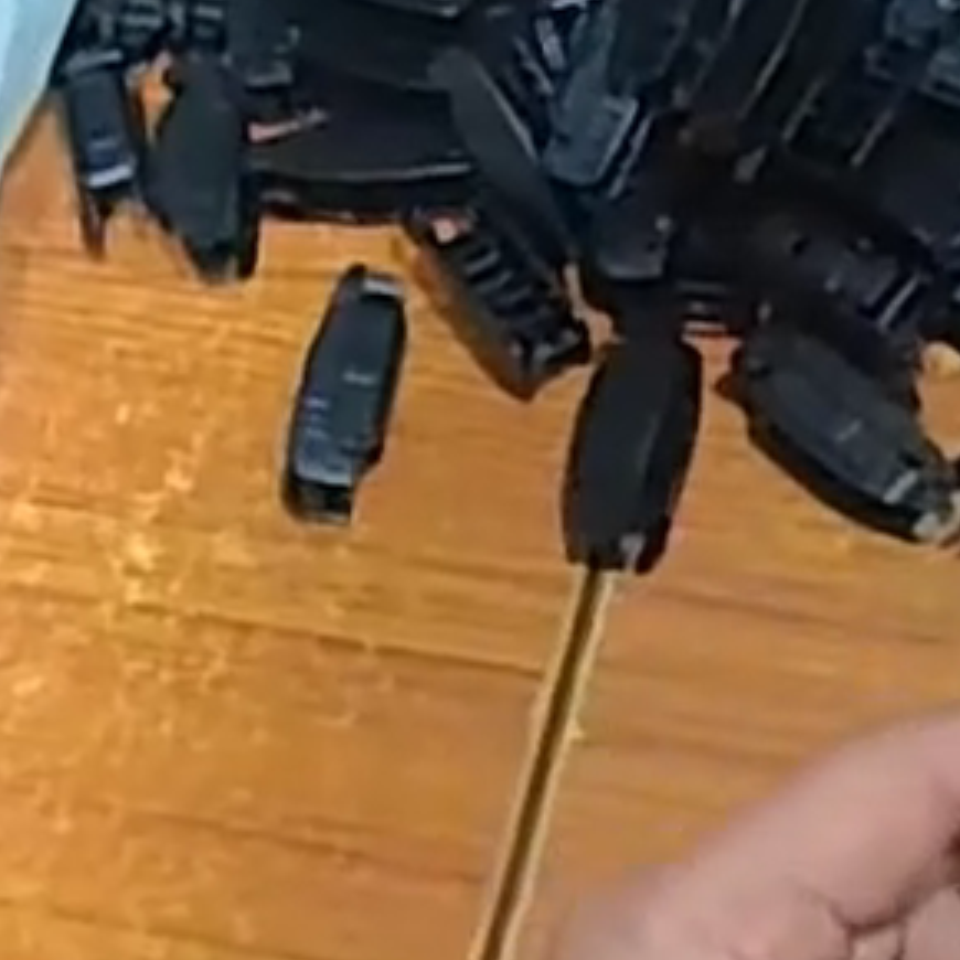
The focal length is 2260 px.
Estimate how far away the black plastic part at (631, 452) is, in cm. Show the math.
Edge pixels: (658, 332), (602, 571)
True size ≈ 4.7 cm
Size in the image = √((658 − 602)² + (571 − 332)²) = 245 px
Depth = focal length × true size ÷ size in the image = 2260 × 4.7 ÷ 245 = 43.4 cm
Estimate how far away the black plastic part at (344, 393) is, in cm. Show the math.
Edge pixels: (375, 271), (316, 522)
True size ≈ 5.0 cm
Size in the image = √((375 − 316)² + (522 − 271)²) = 258 px
Depth = focal length × true size ÷ size in the image = 2260 × 5.0 ÷ 258 = 43.8 cm
